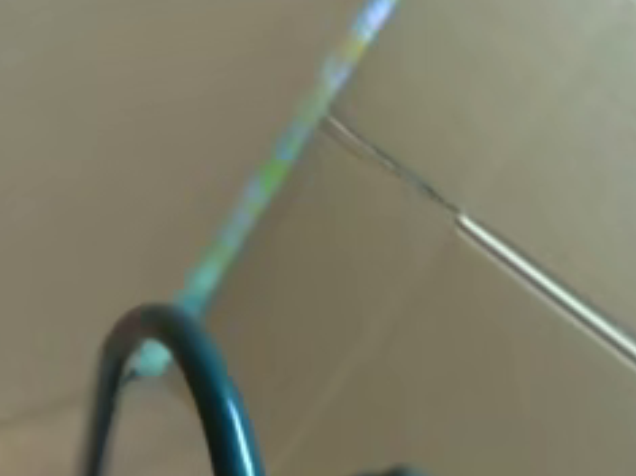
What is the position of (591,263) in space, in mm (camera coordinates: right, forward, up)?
(296, 973, -30)

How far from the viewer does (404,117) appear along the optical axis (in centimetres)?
105.2

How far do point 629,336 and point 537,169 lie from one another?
0.208 meters

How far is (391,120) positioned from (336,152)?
78 millimetres

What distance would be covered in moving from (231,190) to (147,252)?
13.3cm

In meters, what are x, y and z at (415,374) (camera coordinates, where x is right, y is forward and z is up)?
(0.116, 1.065, -0.167)

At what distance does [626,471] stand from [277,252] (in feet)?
1.602

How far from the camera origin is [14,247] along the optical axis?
79.2cm

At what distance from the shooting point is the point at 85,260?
90.8 centimetres

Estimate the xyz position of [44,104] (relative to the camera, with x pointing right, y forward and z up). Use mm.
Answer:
(-220, 705, 107)

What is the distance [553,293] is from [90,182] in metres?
0.517

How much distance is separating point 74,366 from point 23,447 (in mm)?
117

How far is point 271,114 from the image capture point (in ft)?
3.364

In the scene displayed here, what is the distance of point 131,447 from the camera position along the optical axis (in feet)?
3.487

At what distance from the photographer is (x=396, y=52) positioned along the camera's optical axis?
41.32 inches

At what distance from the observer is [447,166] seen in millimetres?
1033

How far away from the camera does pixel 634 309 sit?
0.957 meters

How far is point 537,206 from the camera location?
0.993 metres

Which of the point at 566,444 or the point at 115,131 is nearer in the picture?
the point at 115,131

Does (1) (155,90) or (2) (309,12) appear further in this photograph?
(2) (309,12)
